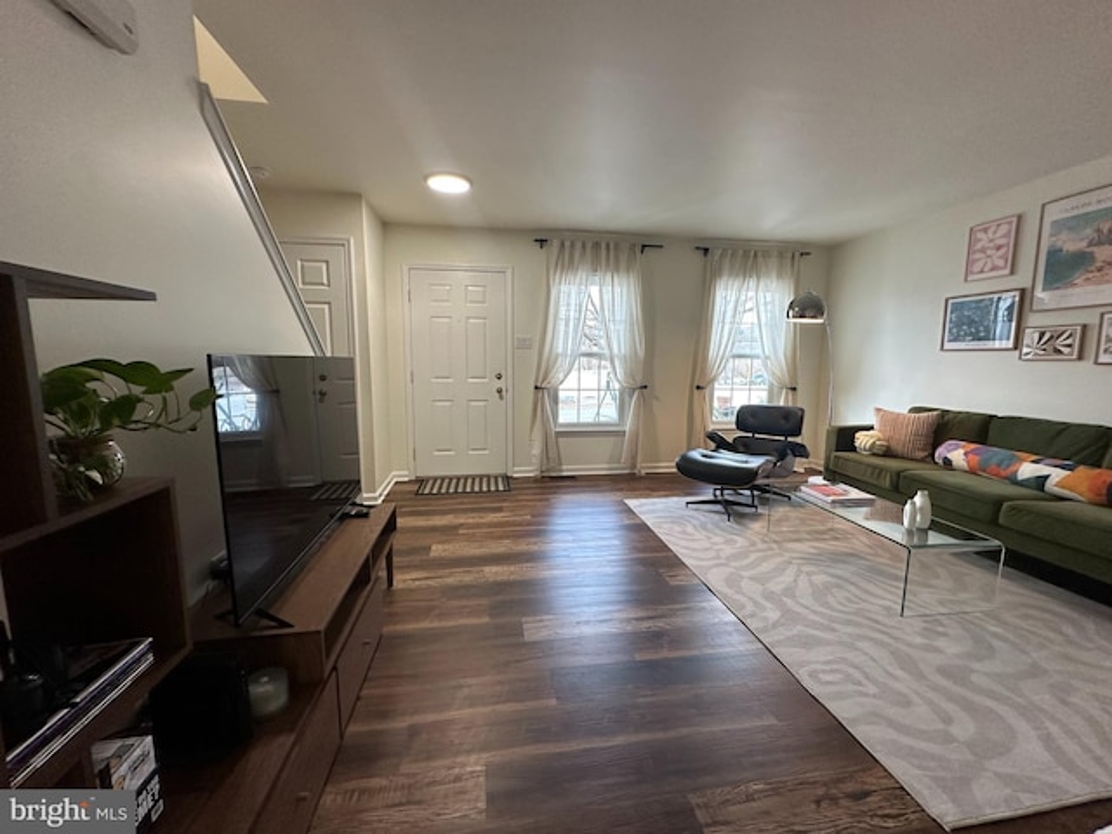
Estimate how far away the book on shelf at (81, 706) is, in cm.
74.8
